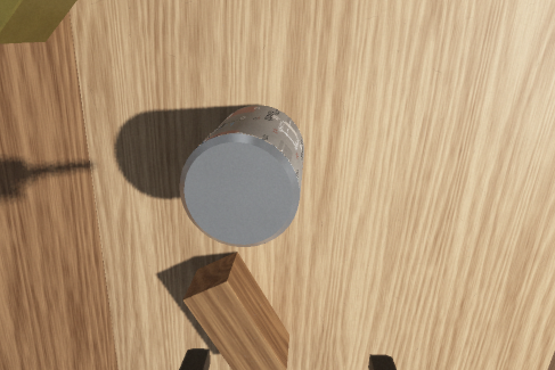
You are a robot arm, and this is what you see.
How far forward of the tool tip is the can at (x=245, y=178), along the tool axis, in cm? 14.2
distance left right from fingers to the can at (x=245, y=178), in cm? 2.9 left
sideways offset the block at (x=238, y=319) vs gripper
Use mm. 47 left
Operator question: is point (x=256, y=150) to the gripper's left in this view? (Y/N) Y
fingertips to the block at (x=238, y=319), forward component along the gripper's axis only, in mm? 198
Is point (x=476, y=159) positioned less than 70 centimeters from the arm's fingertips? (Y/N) Y
